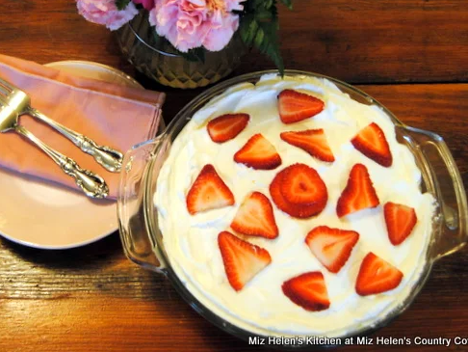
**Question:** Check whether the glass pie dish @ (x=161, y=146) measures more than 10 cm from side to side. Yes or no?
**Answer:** yes

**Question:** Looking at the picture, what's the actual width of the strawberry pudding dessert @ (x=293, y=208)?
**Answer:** 22.9 cm

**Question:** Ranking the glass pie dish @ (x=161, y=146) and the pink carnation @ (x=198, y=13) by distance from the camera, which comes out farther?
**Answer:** the glass pie dish

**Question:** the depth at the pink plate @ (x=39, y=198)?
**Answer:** 65.2 cm

